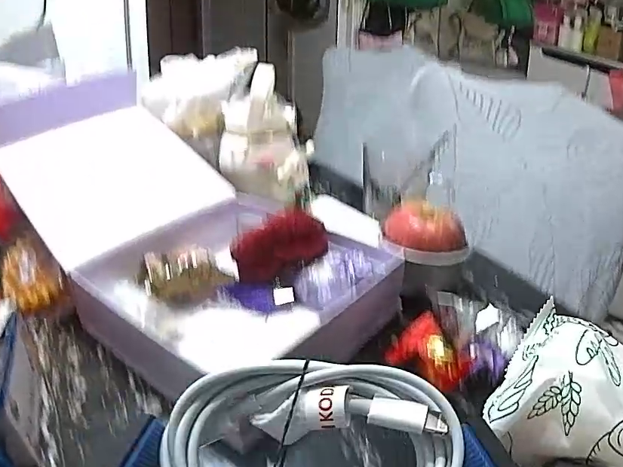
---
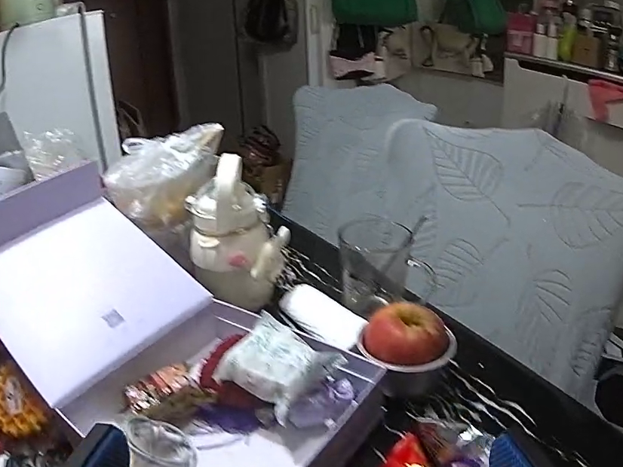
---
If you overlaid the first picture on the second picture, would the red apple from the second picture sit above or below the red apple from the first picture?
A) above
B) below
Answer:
B
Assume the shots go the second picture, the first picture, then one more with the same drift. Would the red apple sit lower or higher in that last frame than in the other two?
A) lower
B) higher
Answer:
B
